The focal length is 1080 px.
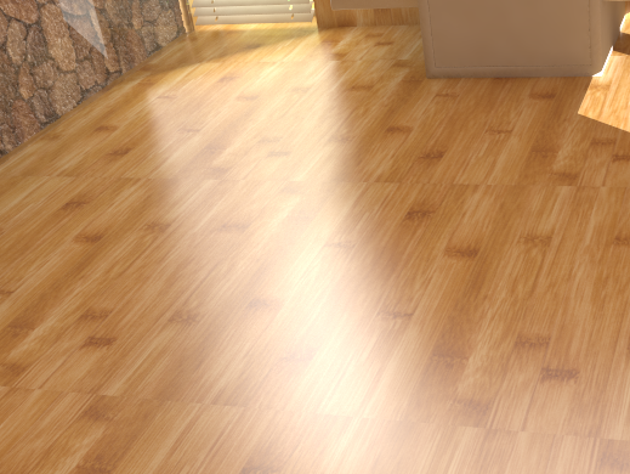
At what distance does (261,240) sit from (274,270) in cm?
14

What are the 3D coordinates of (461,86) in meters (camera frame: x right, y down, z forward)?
(0.39, -0.40, 2.88)

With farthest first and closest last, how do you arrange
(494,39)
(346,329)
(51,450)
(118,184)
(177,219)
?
(494,39), (118,184), (177,219), (346,329), (51,450)

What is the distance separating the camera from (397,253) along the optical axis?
2.09 metres

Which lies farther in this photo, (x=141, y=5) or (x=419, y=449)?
(x=141, y=5)

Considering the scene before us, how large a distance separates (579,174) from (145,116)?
1297 millimetres

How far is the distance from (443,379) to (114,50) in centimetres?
198

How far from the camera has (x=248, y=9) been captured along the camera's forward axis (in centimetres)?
366

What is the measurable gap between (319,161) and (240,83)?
2.31 feet

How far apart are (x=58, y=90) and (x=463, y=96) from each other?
1122 millimetres

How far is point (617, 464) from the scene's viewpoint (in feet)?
4.72

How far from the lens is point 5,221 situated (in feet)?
8.31

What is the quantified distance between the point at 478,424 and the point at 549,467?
0.48 ft

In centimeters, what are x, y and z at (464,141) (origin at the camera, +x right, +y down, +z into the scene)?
(35, -23, 254)

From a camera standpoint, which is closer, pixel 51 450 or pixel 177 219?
pixel 51 450

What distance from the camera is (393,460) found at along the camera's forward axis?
1532mm

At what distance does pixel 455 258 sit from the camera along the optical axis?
6.69 feet

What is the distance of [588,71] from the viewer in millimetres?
2799

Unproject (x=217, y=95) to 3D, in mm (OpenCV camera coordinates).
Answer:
(-271, -398, 3113)

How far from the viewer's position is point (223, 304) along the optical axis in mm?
2024

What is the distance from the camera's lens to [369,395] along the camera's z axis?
66.3 inches

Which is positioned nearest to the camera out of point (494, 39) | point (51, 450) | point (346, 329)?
point (51, 450)

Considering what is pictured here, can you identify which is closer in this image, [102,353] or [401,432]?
[401,432]
